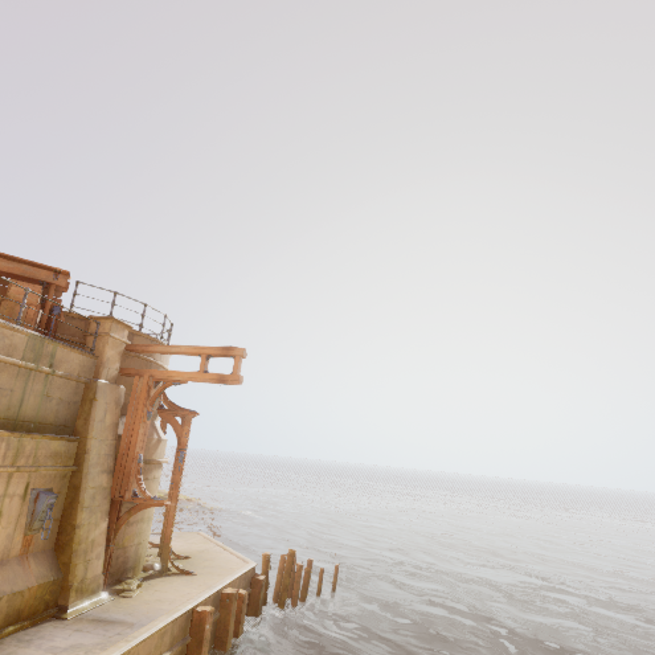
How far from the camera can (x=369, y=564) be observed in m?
26.3

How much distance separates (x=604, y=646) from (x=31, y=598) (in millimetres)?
20321

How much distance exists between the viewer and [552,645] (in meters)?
15.9

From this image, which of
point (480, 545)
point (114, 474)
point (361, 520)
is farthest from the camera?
point (361, 520)

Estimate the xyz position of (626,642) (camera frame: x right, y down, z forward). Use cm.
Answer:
(1257, 1331, 1684)

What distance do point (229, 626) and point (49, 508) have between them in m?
6.04

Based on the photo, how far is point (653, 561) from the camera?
1447 inches

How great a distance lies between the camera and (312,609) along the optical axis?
17470 mm

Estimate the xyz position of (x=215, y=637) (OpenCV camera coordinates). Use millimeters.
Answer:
(-3194, 8853, 11528)

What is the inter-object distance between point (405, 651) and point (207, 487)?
60.0 meters

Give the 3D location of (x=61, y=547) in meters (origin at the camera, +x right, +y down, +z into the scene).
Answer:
(-6.14, 5.12, 9.54)

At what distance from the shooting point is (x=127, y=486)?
10977 millimetres

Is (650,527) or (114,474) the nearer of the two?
(114,474)

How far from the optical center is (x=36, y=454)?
9130mm

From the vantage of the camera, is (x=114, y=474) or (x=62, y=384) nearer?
(x=62, y=384)

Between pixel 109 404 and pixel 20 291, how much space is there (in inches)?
134

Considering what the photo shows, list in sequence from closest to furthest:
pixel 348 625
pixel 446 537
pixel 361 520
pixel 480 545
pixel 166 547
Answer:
1. pixel 166 547
2. pixel 348 625
3. pixel 480 545
4. pixel 446 537
5. pixel 361 520

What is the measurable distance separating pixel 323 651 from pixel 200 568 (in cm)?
505

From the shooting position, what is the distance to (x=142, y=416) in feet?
37.8

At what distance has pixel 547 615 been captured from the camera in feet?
63.3

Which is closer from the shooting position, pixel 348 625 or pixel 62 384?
pixel 62 384

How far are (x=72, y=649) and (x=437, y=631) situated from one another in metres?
14.0

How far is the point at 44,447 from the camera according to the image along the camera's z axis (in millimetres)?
9331
